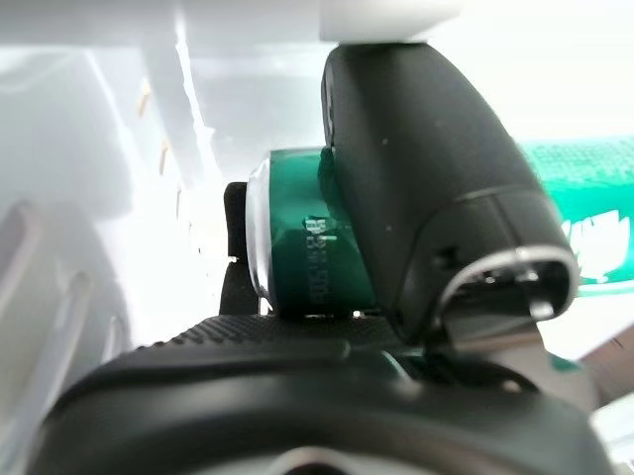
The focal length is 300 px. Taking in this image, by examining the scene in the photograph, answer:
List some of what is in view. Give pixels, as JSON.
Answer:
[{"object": "can", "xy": [298, 257]}]

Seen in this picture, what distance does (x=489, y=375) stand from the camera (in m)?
0.051
